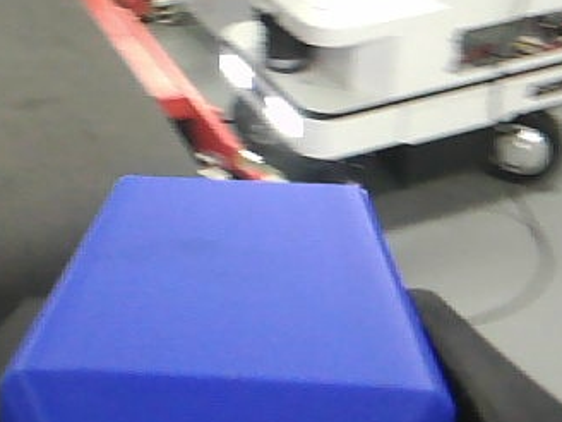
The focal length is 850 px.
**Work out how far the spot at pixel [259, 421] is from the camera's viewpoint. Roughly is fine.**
It's about 3 inches away.

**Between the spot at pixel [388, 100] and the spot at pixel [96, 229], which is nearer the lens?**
The spot at pixel [96, 229] is nearer the lens.

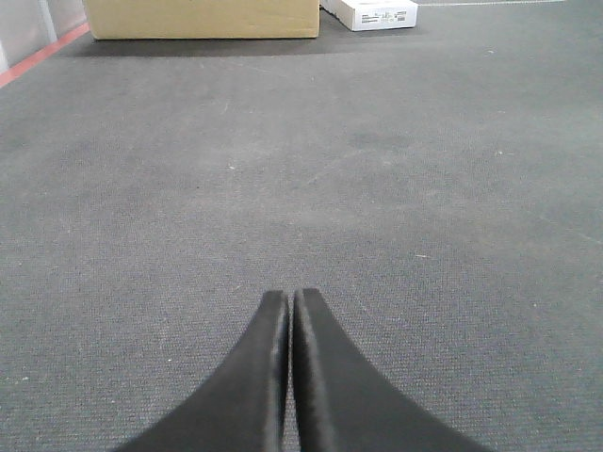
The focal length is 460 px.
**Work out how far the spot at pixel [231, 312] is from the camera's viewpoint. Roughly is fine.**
It's about 12 inches away.

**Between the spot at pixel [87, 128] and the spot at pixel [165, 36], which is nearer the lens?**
The spot at pixel [87, 128] is nearer the lens.

